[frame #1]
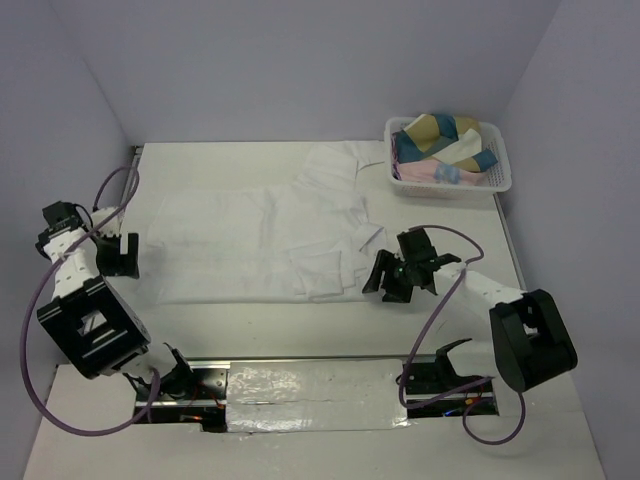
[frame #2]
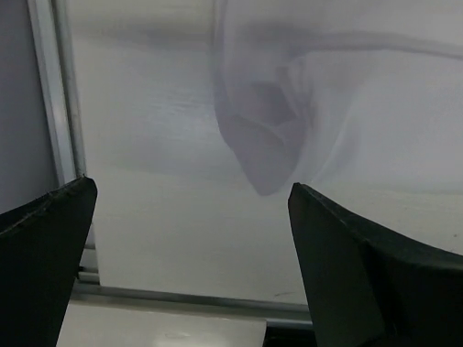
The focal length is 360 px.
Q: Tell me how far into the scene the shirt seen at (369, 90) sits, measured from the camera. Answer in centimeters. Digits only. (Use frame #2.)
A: 20.6
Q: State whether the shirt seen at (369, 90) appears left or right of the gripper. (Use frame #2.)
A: right
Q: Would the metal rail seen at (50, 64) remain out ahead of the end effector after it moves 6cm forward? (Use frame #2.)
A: yes
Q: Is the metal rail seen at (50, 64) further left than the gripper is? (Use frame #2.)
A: yes
